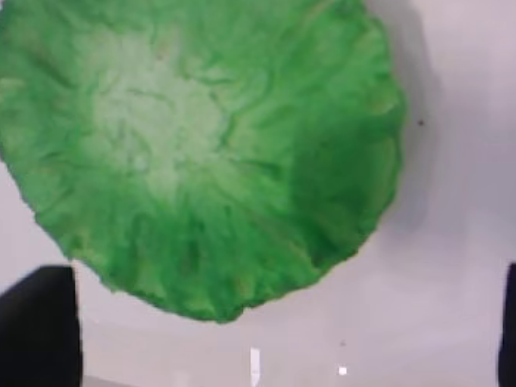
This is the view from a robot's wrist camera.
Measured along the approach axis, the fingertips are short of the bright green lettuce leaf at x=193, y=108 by 0.083 meters.
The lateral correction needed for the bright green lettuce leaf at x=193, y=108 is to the left.
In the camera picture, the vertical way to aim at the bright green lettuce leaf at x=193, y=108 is up.
